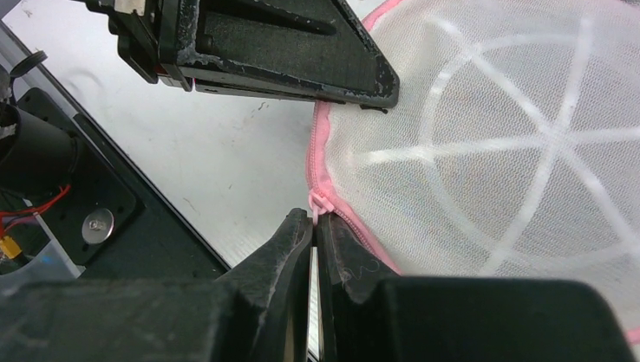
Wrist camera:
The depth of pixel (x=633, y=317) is 133 mm.
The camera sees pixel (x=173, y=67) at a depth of 114 mm.
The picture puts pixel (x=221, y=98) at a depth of 326 mm.
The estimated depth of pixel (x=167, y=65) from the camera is 113 mm.
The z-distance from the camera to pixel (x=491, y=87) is 141 mm.
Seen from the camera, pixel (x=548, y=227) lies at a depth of 136 mm.
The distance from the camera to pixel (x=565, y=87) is 139 mm.
